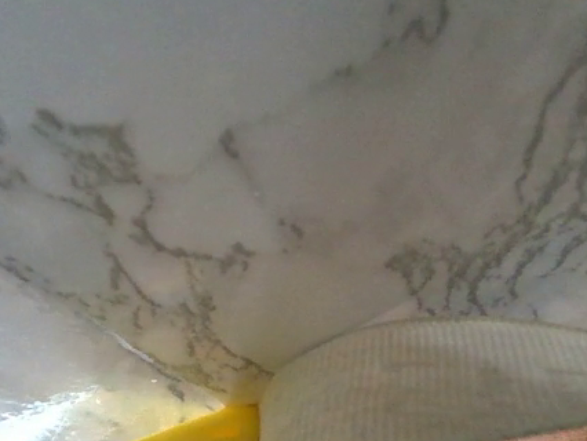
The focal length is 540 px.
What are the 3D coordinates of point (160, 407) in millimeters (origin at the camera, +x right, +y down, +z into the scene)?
(-20, 28, 79)

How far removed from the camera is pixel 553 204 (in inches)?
2.31

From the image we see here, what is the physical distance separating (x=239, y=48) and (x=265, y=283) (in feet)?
0.093

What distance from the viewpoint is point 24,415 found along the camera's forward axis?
74 mm

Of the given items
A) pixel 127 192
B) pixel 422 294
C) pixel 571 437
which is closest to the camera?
pixel 127 192

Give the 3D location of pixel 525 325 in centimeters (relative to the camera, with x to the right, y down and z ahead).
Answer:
(3.2, 1.5, 7.5)

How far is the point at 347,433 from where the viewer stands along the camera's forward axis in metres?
0.063

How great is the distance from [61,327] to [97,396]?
0.063 ft

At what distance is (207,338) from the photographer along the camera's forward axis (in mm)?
66

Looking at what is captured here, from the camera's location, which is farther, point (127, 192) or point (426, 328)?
point (426, 328)

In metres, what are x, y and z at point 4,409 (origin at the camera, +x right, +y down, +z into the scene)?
(-0.041, 0.027, 0.072)

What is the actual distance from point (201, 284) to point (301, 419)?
0.023m

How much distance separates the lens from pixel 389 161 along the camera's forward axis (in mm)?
49

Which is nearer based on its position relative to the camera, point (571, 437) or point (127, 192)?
point (127, 192)

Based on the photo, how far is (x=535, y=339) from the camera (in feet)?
0.241

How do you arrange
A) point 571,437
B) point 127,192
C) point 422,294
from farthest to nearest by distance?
point 571,437 > point 422,294 > point 127,192

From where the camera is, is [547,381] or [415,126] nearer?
[415,126]

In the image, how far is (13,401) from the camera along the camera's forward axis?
70 millimetres

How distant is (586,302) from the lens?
77 mm

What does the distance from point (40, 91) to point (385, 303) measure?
0.046m

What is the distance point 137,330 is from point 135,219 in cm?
1.9

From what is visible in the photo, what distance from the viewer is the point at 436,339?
0.070 meters

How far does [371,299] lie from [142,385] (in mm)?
34
